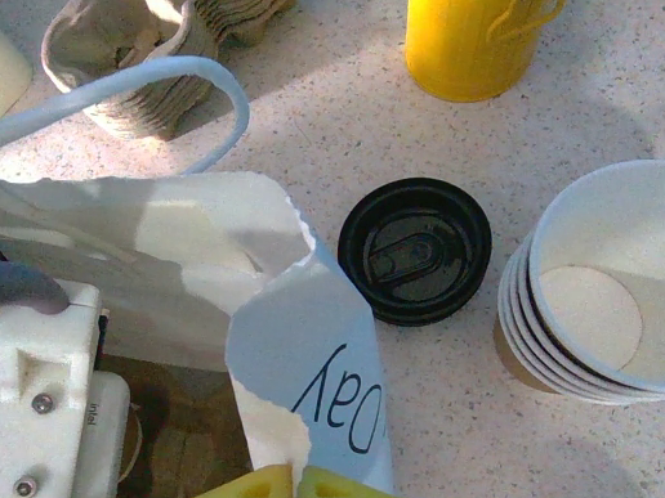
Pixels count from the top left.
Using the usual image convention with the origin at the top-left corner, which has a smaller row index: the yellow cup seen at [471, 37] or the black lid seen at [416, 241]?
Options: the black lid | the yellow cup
the yellow cup
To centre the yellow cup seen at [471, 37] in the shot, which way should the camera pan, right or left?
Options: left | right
right
